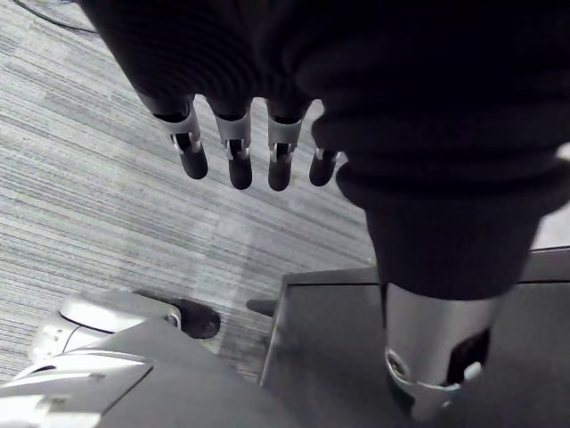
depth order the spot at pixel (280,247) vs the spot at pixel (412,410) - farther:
The spot at pixel (280,247)
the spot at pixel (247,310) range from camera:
0.673 metres
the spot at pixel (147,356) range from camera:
0.187 metres
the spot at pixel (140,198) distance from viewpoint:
0.618 metres
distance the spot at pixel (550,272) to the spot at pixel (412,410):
0.093 metres
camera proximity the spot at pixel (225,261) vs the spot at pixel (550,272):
The spot at pixel (550,272)
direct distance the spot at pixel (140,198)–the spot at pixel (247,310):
0.364 metres
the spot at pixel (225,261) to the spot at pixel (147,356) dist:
0.486 metres
